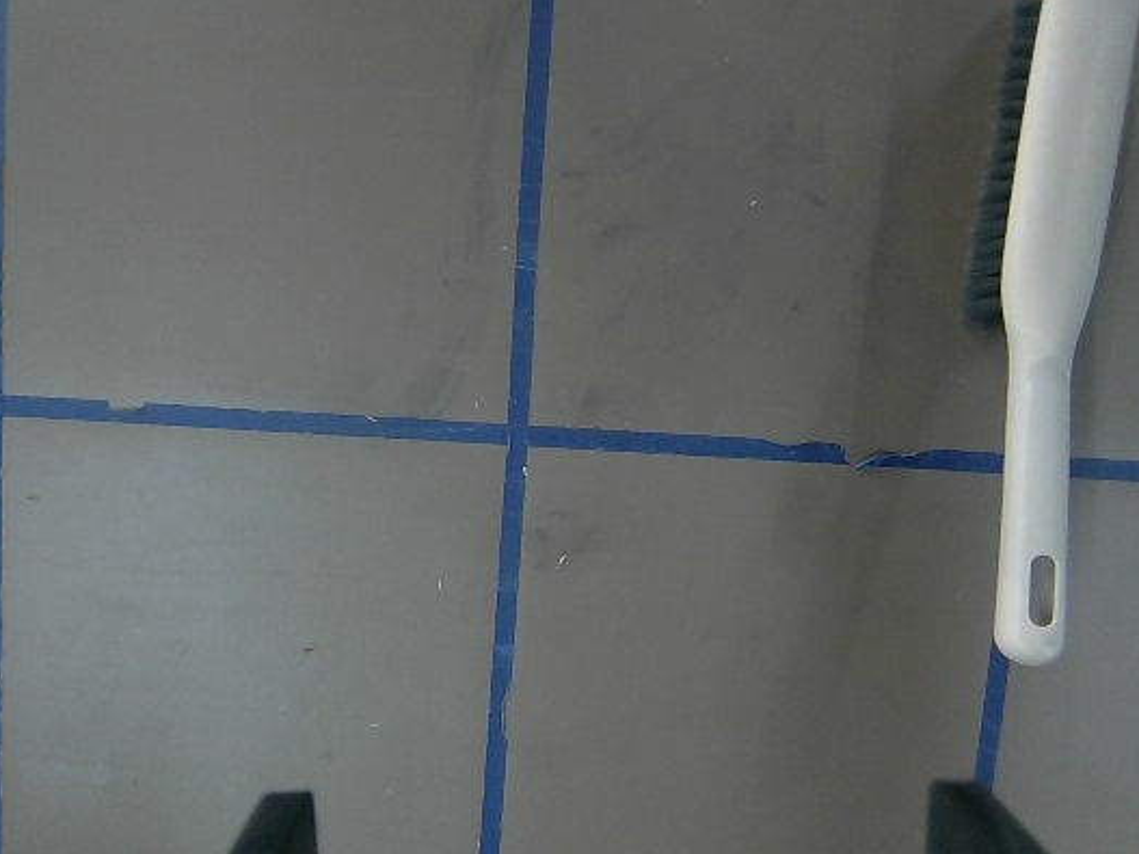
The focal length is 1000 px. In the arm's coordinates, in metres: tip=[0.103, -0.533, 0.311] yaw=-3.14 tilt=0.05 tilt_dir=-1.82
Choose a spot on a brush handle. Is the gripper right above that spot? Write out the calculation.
Brush handle: at (1088, 22)
Spot straight below the gripper: (566, 536)
Gap right in the image ≈ 0.206 m
Gap up in the image ≈ 0.206 m
Image right, in the arm's axes = (cos(yaw), sin(yaw)) = (cos(-3.14), sin(-3.14)) = (-1.000, -0.002)
Image up, in the arm's axes = (-sin(yaw), cos(yaw)) = (0.002, -1.000)
Move = gap right × image right + gap up × image up = 0.206 × (-1.000, -0.002) + 0.206 × (0.002, -1.000) = (-0.206, -0.206) m
New position = tip + move = (0.103, -0.533) + (-0.206, -0.206) = (-0.103, -0.739) m
Length of the move = √((-0.206)² + (-0.206)²) = 0.291 m
Lined up (within 0.02 m)? 0.291 ≥ 0.02, so no
